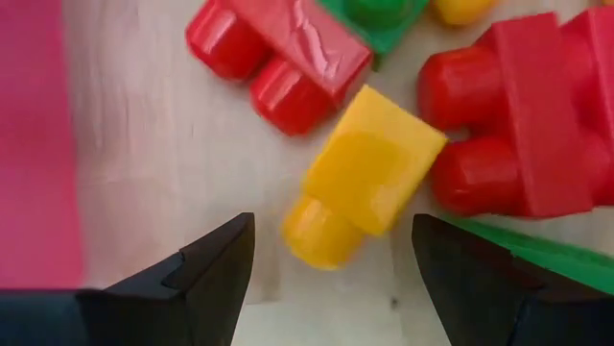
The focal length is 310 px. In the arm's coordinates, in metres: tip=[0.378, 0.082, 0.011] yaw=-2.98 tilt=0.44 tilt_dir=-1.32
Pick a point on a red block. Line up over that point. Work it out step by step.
Red block: pixel (495, 85)
Going straight down, the gripper lands at: (338, 230)
Offset right in the image ≈ 0.048 m
Offset up in the image ≈ 0.046 m
Image right, in the arm's axes = (cos(yaw), sin(yaw)) = (cos(-2.98), sin(-2.98)) = (-0.987, -0.161)
Image up, in the arm's axes = (-sin(yaw), cos(yaw)) = (0.161, -0.987)
Move = offset right · image right + offset up · image up = 0.048 · (-0.987, -0.161) + 0.046 · (0.161, -0.987) = (-0.040, -0.053) m
Target = tip + move = (0.378, 0.082) + (-0.040, -0.053) = (0.338, 0.029) m
Length of the move = √((-0.040)² + (-0.053)²) = 0.066 m
Lined up to begin with (within 0.02 m)? 0.066 ≥ 0.02, so no
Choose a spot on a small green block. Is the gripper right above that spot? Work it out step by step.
Small green block: pixel (380, 19)
Going straight down, the gripper lands at: (338, 230)
Offset right in the image ≈ 0.013 m
Offset up in the image ≈ 0.069 m
Image right, in the arm's axes = (cos(yaw), sin(yaw)) = (cos(-2.98), sin(-2.98)) = (-0.987, -0.161)
Image up, in the arm's axes = (-sin(yaw), cos(yaw)) = (0.161, -0.987)
Move = offset right · image right + offset up · image up = 0.013 · (-0.987, -0.161) + 0.069 · (0.161, -0.987) = (-0.002, -0.070) m
Target = tip + move = (0.378, 0.082) + (-0.002, -0.070) = (0.376, 0.012) m
Length of the move = √((-0.002)² + (-0.070)²) = 0.070 m
Lined up (within 0.02 m)? 0.070 ≥ 0.02, so no
